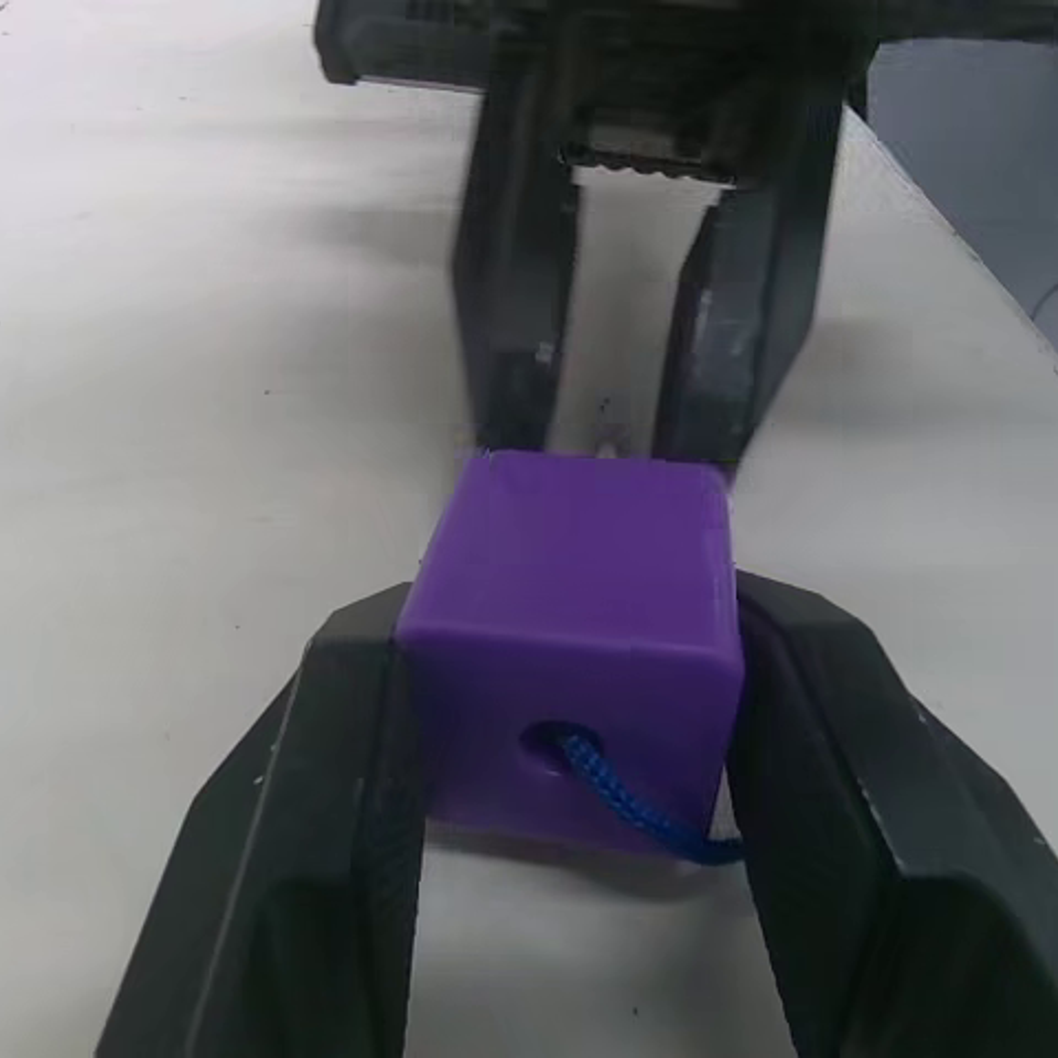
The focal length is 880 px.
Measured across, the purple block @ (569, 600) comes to 2.9 cm.
